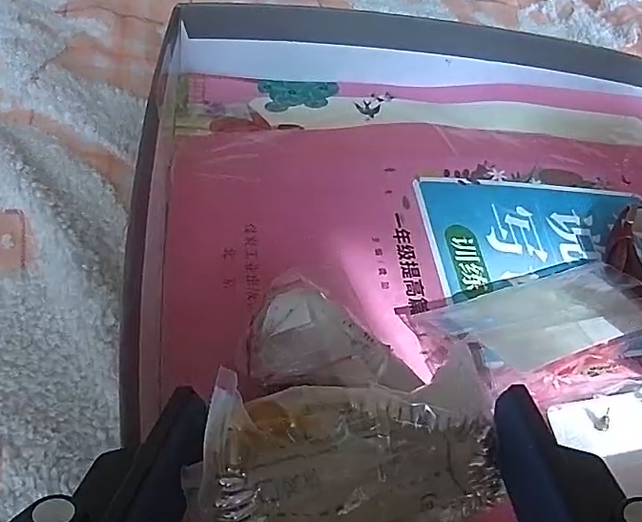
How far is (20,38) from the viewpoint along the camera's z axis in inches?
10.11

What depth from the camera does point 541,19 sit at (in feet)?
1.187

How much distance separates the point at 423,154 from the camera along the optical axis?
9.58 inches

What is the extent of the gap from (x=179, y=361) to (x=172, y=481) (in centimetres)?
7.9

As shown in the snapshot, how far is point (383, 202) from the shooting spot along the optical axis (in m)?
0.222

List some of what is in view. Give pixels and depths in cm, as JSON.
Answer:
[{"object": "grey tray", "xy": [444, 39], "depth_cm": 26.4}, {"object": "earring card", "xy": [636, 441], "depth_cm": 16.6}]

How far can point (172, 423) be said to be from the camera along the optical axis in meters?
0.100

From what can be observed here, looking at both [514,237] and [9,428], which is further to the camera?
[514,237]

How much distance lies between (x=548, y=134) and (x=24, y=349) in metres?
0.253

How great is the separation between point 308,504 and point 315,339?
0.172 ft

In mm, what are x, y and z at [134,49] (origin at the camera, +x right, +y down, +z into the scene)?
(-94, -105, 270)

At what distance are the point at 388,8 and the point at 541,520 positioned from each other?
0.323m

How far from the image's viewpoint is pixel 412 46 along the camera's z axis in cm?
26.4

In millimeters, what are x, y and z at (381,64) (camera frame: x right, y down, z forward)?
(28, -93, 268)

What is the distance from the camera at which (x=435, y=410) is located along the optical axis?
10.9 cm

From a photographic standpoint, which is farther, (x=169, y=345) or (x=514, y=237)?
(x=514, y=237)

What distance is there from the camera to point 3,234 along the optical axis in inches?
7.38

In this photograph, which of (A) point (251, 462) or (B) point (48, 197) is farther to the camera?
(B) point (48, 197)
